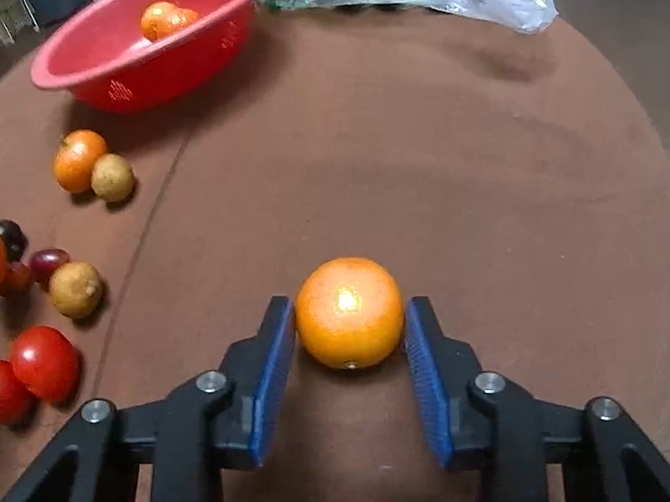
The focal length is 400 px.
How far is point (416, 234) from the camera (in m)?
0.169
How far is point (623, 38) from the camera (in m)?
1.128
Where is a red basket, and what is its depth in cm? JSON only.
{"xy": [79, 49], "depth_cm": 25.7}
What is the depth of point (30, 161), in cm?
23.6
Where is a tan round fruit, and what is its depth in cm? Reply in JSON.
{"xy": [111, 171], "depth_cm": 18.5}
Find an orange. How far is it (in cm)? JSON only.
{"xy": [348, 303], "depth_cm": 11.7}
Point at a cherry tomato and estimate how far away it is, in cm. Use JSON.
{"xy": [46, 361], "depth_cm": 11.7}
